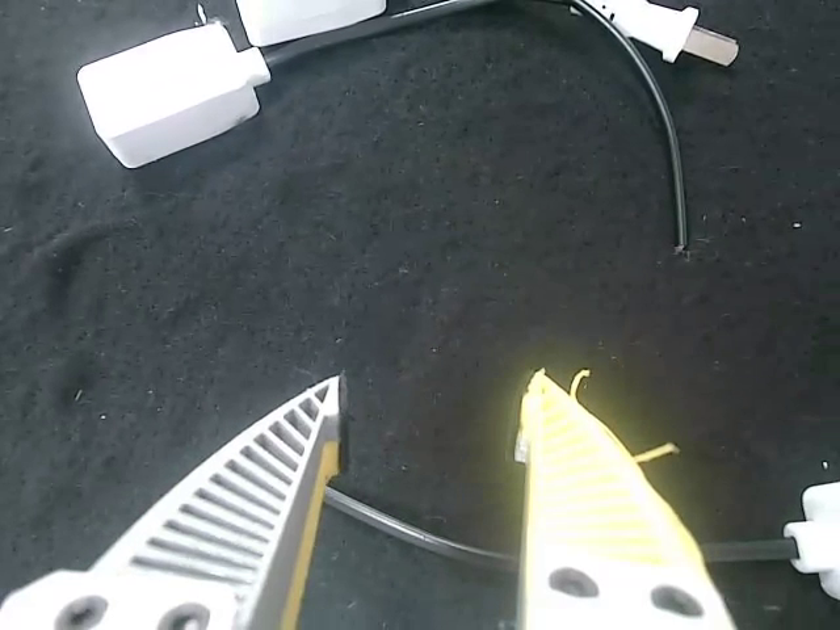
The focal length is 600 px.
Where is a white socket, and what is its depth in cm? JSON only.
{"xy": [169, 92], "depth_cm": 18.2}
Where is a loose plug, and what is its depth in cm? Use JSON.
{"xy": [664, 26], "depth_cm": 18.3}
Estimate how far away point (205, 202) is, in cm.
19.3
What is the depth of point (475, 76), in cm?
19.9
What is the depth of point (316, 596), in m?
0.158
